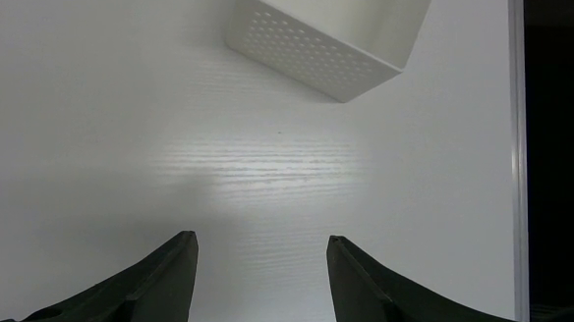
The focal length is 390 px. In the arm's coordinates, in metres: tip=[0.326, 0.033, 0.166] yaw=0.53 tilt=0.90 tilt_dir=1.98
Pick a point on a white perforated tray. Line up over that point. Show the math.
White perforated tray: pixel (328, 15)
Where the gripper would land: (230, 218)
Offset right in the image ~ 0.088 m
Offset up in the image ~ 0.179 m
Image right, in the arm's axes = (cos(yaw), sin(yaw)) = (cos(0.53), sin(0.53)) = (0.863, 0.506)
Image up, in the arm's axes = (-sin(yaw), cos(yaw)) = (-0.506, 0.863)
Move = offset right * image right + offset up * image up = 0.088 * (0.863, 0.506) + 0.179 * (-0.506, 0.863) = (-0.015, 0.199) m
Target = tip + move = (0.326, 0.033) + (-0.015, 0.199) = (0.311, 0.232) m
Distance to move = sqrt((-0.015)**2 + 0.199**2) = 0.200 m
Lined up already (within 0.02 m)? 0.200 >= 0.02, so no
